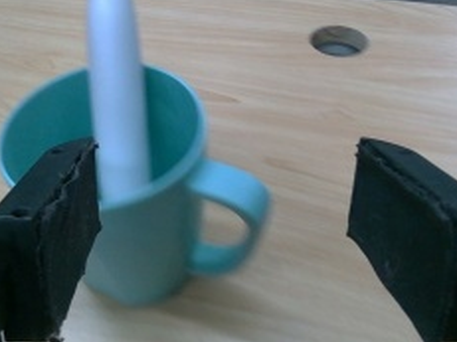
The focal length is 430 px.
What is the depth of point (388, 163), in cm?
8.6
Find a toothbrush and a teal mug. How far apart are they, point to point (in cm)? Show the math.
Toothbrush: at (115, 66), depth ≈ 17.9 cm
Teal mug: at (151, 252), depth ≈ 18.4 cm
Offset in the image plane ≈ 8.0 cm
Depth offset = 18.4 - 17.9 = 0.5 cm
Straight-line distance = sqrt(offset in the image plane^2 + depth offset^2) = sqrt(8.0^2 + 0.5^2) = 8.0 cm
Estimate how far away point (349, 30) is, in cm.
39.2
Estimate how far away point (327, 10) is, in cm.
41.5
